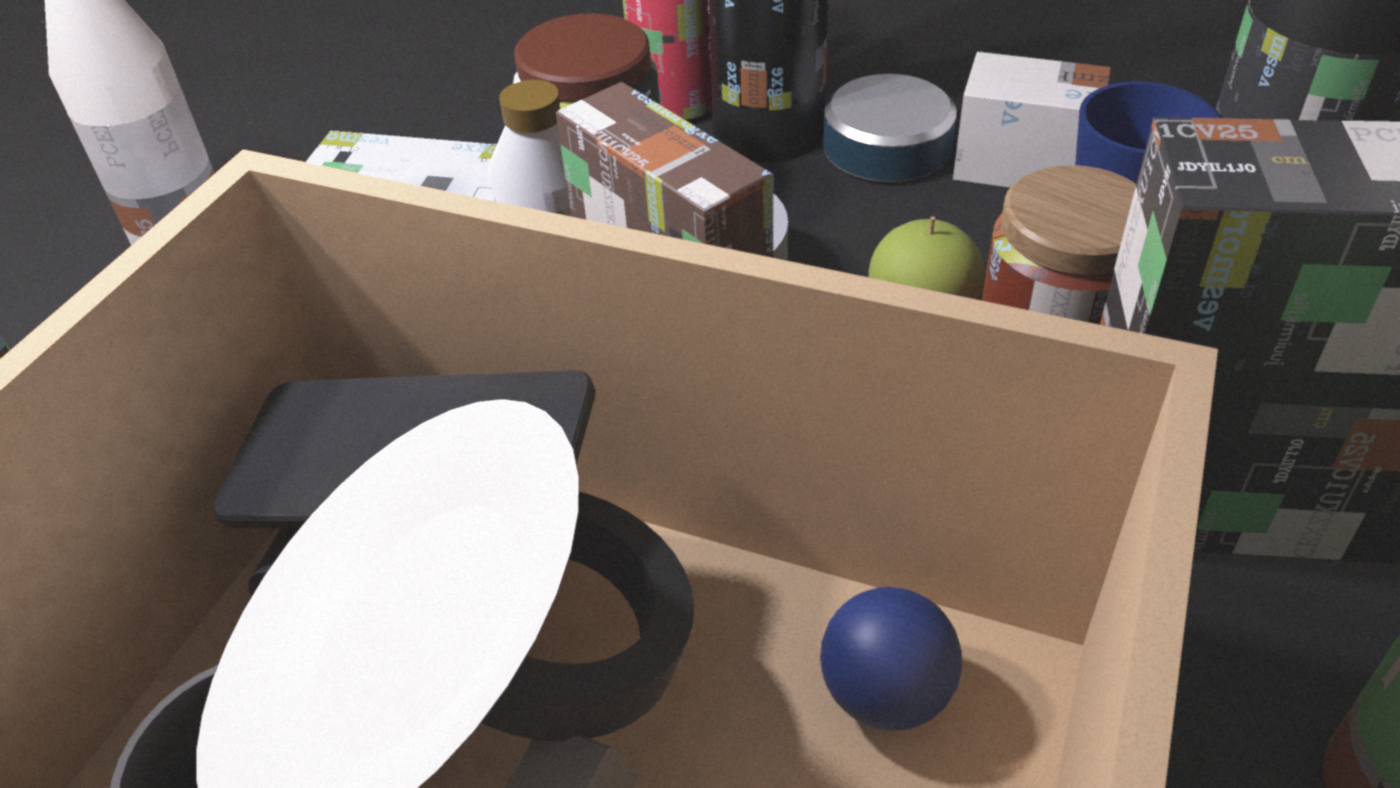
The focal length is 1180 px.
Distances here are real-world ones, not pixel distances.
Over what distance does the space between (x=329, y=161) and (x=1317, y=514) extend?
0.63 meters

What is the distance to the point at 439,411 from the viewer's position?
0.48 m

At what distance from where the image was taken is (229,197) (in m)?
0.49

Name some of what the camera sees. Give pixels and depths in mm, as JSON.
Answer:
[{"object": "can", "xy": [889, 128], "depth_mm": 745}, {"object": "plate", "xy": [397, 608], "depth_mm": 411}]

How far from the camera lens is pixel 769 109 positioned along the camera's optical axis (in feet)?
2.48

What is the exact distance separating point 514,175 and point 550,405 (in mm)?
186

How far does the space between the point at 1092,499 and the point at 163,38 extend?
0.83m

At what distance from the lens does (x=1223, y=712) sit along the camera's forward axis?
48.6 cm

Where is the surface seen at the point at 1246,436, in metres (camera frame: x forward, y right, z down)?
(0.489, 0.227, 0.018)

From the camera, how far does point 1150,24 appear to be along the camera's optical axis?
0.90 meters

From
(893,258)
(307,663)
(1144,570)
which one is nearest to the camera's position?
(1144,570)

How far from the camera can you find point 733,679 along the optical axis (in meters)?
0.50

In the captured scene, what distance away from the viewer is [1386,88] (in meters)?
0.57

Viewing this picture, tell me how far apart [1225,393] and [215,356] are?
1.383ft

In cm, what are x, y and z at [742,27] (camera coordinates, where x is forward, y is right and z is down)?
(72.1, 2.6, -22.5)

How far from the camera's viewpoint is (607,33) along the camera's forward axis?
2.183ft

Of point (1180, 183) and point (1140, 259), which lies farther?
point (1140, 259)
